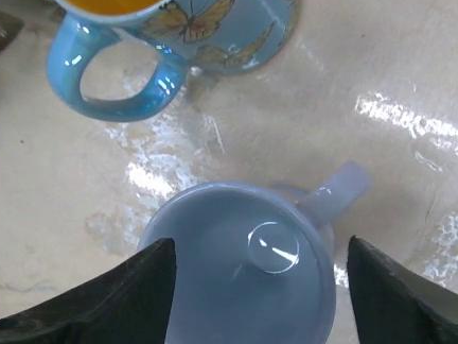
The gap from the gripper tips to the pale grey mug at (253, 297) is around 76 mm.
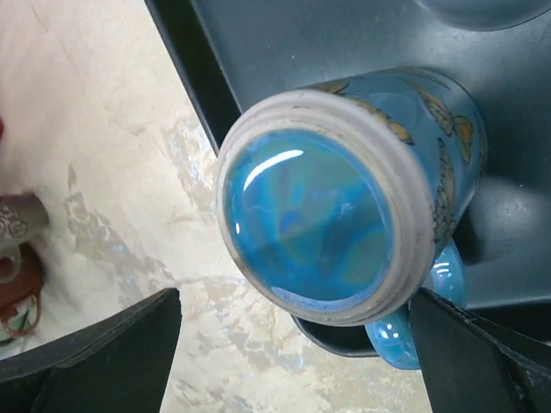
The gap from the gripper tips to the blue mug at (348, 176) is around 54 mm.
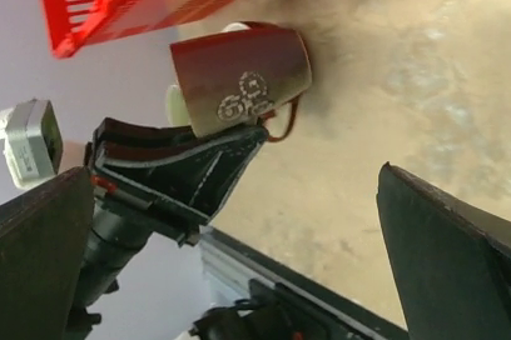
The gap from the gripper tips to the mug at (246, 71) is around 169 mm.
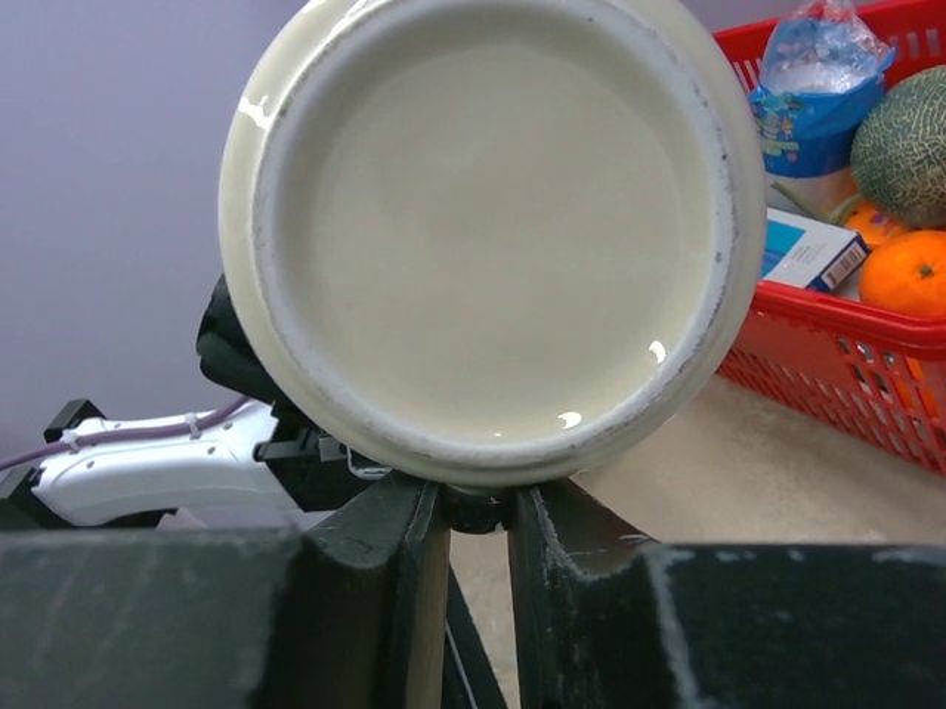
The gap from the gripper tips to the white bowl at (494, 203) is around 76 mm.
